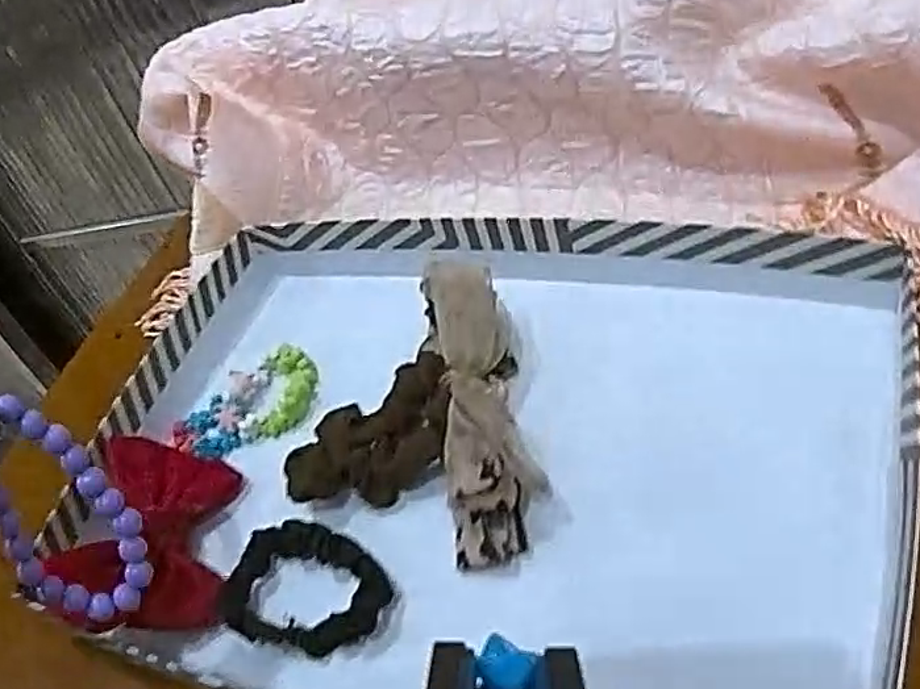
[request] Would turning the camera right reduce the error in centring the striped tray @ column 720, row 389?
[reply] yes
[request] Which way should the camera pan to bring the red bow to the centre of the view, right or left?
[reply] left
